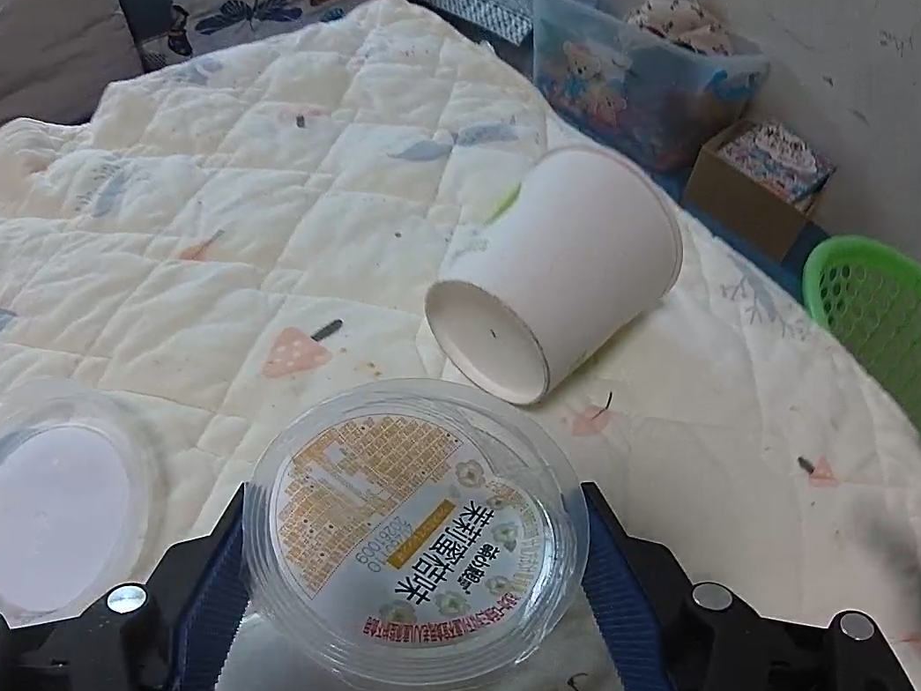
1. Give your best guess for how wide the white paper cup at column 584, row 248 is. Answer in metres. Tell me briefly.
Looks like 0.055 meters.
2. How far from the camera would you say the white plastic lid at column 413, row 519 is? Answer in metres. Tell me briefly.
I'd say 0.105 meters.
